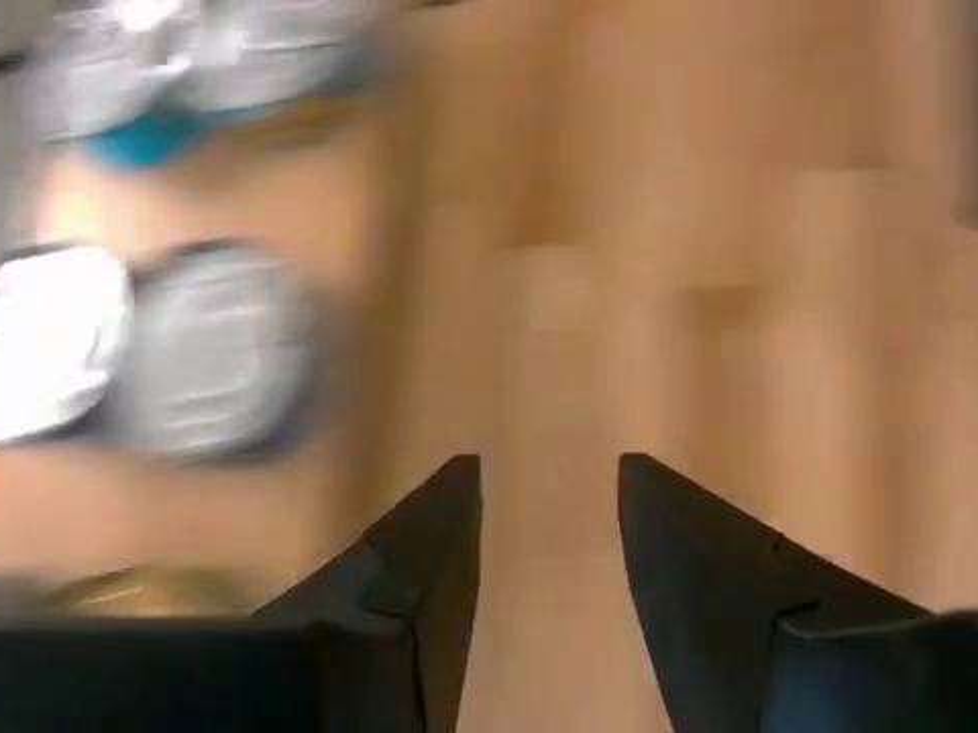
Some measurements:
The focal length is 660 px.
From the tips of the fingers, how far is it to the silver-lidded tin at [33, 334]? Reply in plain English.
The fingertips are 255 millimetres from the silver-lidded tin at [33, 334].
